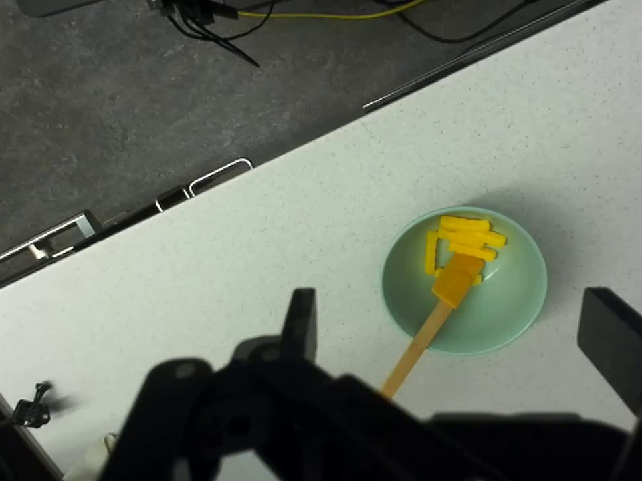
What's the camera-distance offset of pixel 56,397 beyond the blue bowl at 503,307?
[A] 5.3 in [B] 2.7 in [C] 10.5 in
C
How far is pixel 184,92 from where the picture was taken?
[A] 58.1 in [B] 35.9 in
A
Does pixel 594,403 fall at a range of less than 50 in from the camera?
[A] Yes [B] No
A
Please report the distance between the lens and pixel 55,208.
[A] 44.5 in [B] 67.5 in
B
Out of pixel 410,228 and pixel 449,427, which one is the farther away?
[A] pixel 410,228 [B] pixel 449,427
A
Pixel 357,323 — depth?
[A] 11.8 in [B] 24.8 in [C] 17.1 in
B
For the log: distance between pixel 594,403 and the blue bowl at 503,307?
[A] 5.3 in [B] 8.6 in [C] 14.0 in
B
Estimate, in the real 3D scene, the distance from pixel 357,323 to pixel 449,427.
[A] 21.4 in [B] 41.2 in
A
